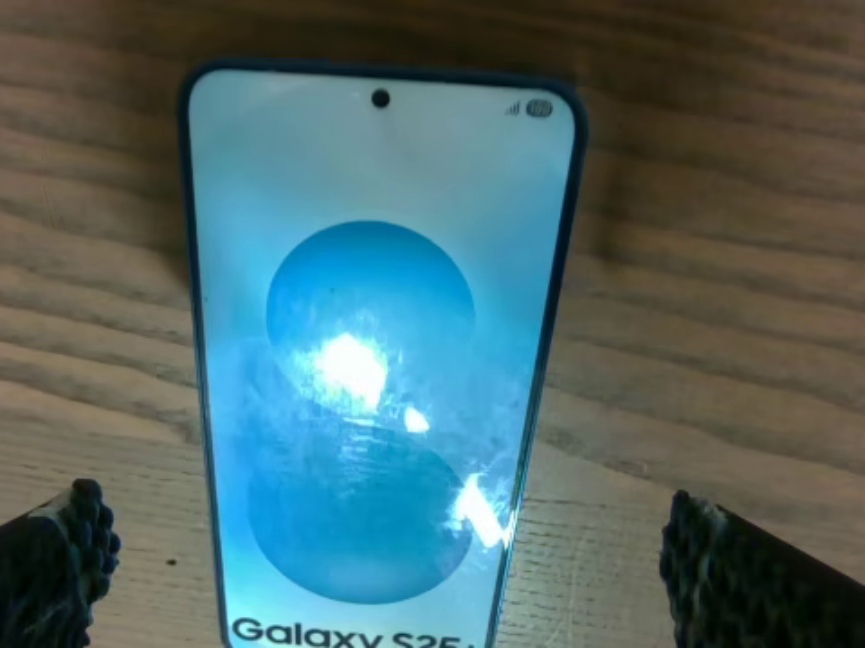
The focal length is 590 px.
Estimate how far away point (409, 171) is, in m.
0.11
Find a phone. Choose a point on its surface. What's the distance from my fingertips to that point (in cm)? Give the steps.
Where the fingertips would meet: at (386, 531), depth ~ 9.5 cm
Phone: at (381, 180), depth ~ 11.0 cm
Ahead = object depth - fingertip depth = 11.0 - 9.5 = 1.5 cm
Right of the fingertips ~ -0.1 cm
Down from the fingertips ~ -6.1 cm
Total distance = sqrt(ahead**2 + right**2 + down**2) = sqrt(1.5**2 + (-0.1)**2 + (-6.1)**2) = 6.3 cm
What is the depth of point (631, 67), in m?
0.11
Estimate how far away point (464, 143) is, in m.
0.11
